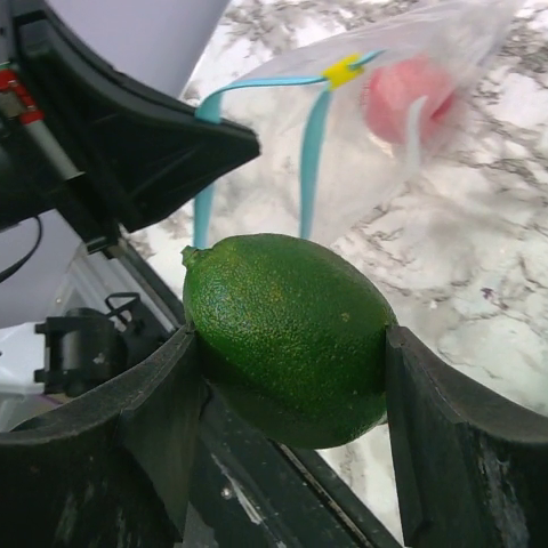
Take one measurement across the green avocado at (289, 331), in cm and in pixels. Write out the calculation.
True size: about 6.6 cm
Edges: (289, 236), (289, 445)
Size in pixels = 445 - 236 = 209 px
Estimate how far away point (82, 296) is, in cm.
69.1
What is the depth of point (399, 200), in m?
0.418
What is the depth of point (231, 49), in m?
0.595
